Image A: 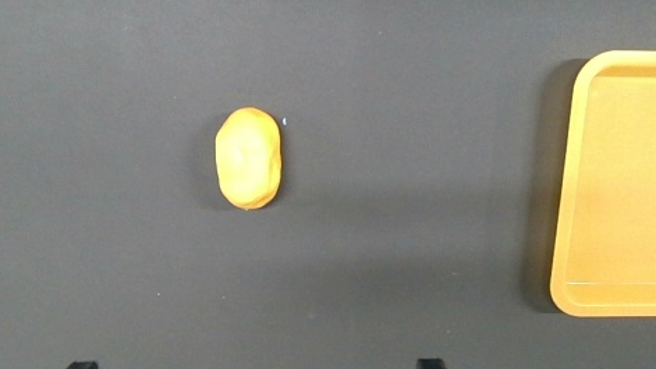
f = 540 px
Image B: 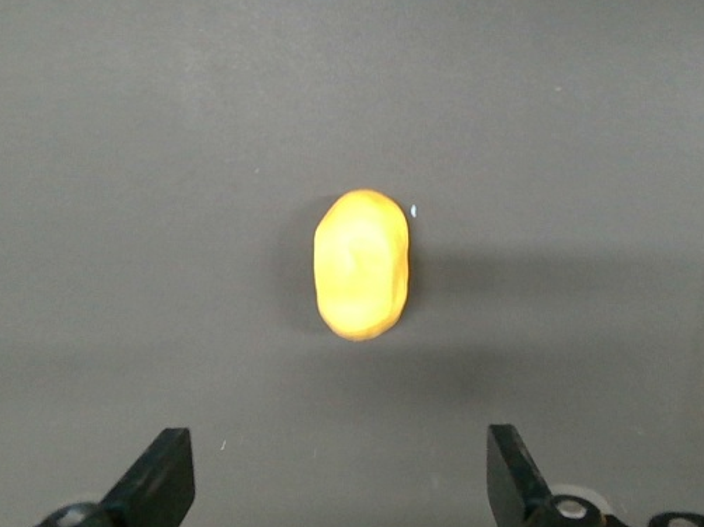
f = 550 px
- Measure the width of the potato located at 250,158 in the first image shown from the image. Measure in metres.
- Maybe 0.062 m.
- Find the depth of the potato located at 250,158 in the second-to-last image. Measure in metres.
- I'd estimate 0.479 m.
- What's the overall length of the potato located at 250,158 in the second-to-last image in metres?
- It comes to about 0.093 m.
